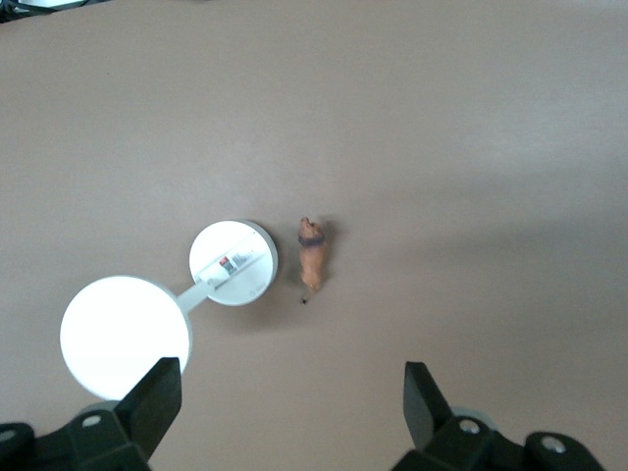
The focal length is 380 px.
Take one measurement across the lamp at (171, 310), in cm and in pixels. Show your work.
Physical span ≈ 27.1 cm
Edge pixels: (66, 362), (278, 259)
Span in the image = √((278 - 66)² + (362 - 259)²) = 236 px
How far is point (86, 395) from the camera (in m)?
0.612
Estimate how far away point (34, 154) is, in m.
0.560
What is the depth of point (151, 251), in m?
0.565
